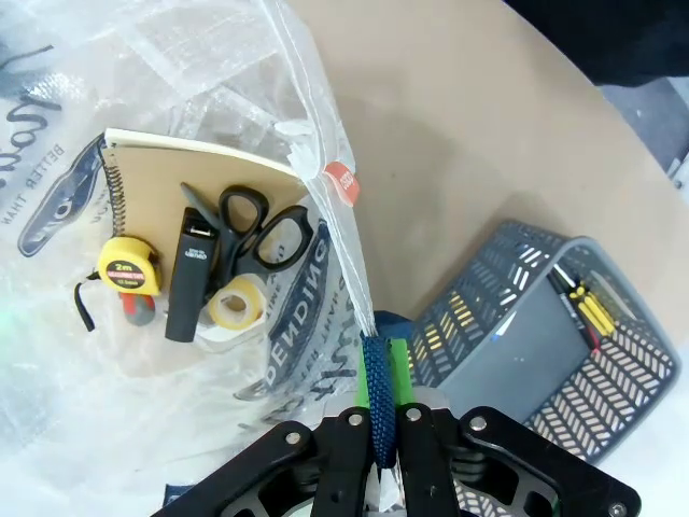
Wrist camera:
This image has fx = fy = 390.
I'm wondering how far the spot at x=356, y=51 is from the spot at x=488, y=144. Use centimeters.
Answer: 14.8 centimeters
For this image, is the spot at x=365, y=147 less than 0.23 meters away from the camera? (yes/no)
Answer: No
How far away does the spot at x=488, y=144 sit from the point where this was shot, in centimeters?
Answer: 33.1 centimeters
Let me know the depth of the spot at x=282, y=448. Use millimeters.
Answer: 88 millimeters
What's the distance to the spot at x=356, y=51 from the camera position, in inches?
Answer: 12.6 inches
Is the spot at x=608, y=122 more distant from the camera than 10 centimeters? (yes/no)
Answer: Yes
